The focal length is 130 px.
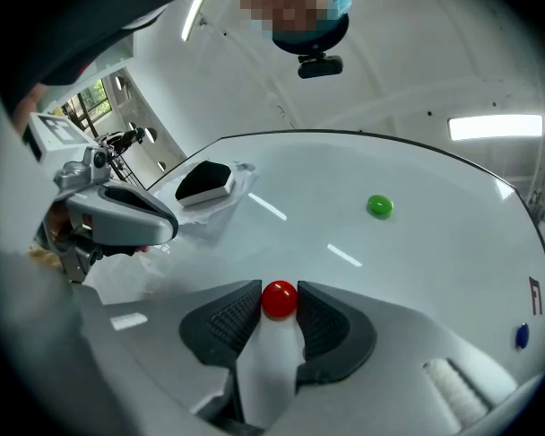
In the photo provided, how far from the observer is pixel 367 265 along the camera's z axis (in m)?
0.10

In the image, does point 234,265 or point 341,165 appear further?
point 341,165

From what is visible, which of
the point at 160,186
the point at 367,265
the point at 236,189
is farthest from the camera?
the point at 160,186

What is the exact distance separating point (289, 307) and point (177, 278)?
0.14 meters

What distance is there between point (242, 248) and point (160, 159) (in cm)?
466.7

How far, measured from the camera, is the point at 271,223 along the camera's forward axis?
0.16m

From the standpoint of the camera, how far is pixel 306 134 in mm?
353

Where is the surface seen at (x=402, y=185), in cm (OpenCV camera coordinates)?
(18.6, -4.6, 14.2)

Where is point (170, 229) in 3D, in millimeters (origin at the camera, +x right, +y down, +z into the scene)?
(-95, 11, 111)

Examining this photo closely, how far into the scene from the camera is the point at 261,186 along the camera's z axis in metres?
0.22

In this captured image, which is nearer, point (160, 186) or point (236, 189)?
point (236, 189)

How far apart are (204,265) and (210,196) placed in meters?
0.12

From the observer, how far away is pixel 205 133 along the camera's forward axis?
206.6 cm

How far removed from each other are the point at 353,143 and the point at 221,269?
34.3 cm

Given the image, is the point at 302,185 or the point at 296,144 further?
the point at 296,144

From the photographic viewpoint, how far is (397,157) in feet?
0.61

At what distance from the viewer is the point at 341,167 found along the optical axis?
0.20 metres

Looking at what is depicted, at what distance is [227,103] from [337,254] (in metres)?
2.50

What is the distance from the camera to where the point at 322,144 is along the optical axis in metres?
0.28

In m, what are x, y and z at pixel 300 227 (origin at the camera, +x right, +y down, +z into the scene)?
(0.031, 0.011, 0.147)

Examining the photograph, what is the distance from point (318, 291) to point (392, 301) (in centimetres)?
6.5

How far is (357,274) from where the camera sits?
0.325 ft

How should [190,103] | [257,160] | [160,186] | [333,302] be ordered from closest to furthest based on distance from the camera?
[333,302] < [257,160] < [160,186] < [190,103]
